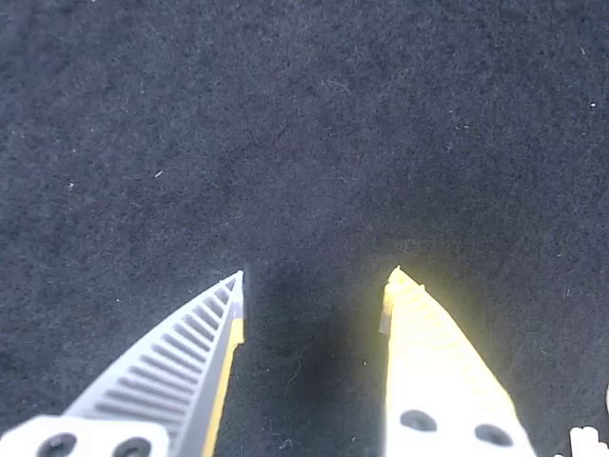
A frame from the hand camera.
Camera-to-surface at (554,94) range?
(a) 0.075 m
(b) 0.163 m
(b)
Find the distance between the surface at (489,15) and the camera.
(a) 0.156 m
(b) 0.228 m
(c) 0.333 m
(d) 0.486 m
(a)
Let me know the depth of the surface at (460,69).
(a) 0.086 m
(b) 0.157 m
(b)
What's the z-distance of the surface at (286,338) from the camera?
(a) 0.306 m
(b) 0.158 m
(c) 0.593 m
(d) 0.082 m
(b)
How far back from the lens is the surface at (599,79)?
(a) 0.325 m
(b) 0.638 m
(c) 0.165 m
(c)
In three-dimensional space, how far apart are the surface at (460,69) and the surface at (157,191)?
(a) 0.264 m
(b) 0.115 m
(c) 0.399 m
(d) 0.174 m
(b)
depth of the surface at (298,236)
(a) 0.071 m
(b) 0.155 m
(b)
